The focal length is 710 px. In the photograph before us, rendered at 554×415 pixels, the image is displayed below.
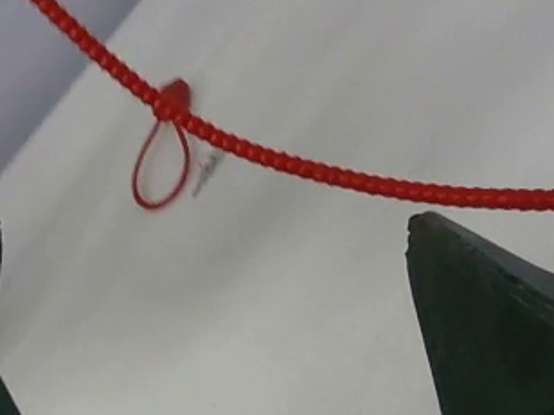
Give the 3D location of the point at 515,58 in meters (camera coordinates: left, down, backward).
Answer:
(-0.152, -0.096, -0.460)

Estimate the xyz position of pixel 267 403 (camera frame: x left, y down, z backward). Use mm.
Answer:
(7, 115, -430)

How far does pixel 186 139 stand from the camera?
617 millimetres

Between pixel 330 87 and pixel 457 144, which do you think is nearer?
pixel 457 144

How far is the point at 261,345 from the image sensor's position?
17.94 inches

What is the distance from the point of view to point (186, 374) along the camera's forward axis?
18.87 inches

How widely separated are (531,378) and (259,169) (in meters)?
0.46

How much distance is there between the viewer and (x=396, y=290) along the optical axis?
1.382 feet

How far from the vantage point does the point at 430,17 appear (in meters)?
0.53

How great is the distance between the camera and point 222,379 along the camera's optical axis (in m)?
0.46

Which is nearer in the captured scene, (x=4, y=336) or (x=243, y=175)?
(x=243, y=175)

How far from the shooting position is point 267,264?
49.0cm

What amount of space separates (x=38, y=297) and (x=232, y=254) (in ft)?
0.73

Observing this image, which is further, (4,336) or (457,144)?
(4,336)

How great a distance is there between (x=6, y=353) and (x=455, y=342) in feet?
1.87

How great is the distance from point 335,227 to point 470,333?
0.35 meters

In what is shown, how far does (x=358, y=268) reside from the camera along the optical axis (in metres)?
0.44
